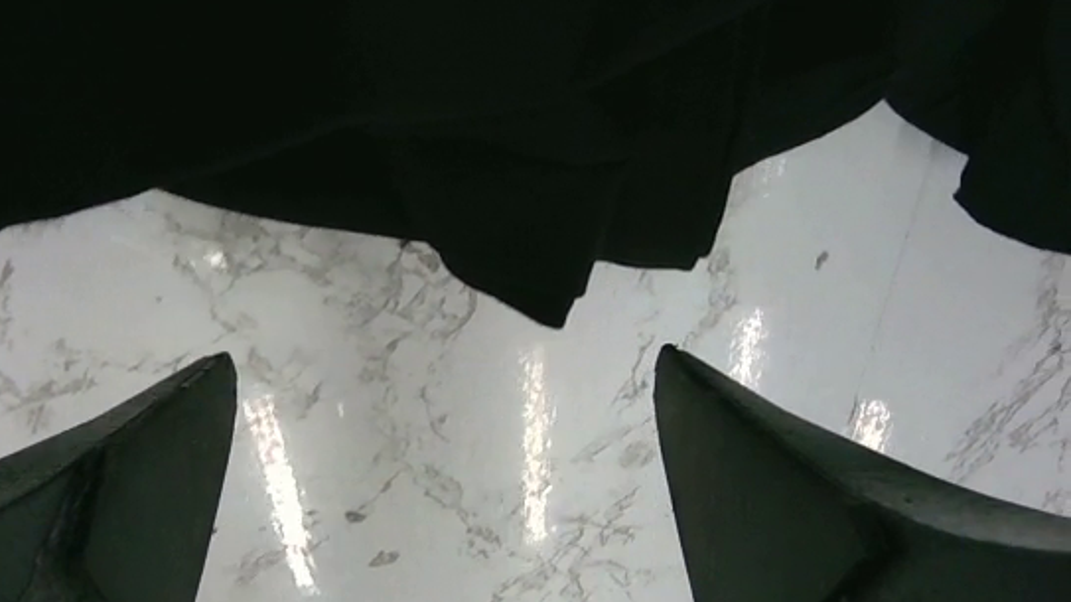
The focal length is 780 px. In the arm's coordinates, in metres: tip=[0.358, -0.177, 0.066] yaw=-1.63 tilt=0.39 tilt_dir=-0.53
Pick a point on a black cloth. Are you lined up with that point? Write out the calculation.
Black cloth: at (503, 34)
Going straight down, the gripper lands at: (404, 240)
Offset right in the picture ≈ 0.009 m
Offset up in the picture ≈ 0.065 m
Picture right, in the arm's axes = (cos(yaw), sin(yaw)) = (cos(-1.63), sin(-1.63)) = (-0.059, -0.998)
Picture up, in the arm's axes = (-sin(yaw), cos(yaw)) = (0.998, -0.059)
Move = offset right * picture right + offset up * picture up = 0.009 * (-0.059, -0.998) + 0.065 * (0.998, -0.059) = (0.064, -0.013) m
Goal = tip + move = (0.358, -0.177) + (0.064, -0.013) = (0.422, -0.190) m
Distance to move = sqrt(0.064^2 + (-0.013)^2) = 0.065 m
Lined up (within 0.02 m)? 0.065 >= 0.02, so no
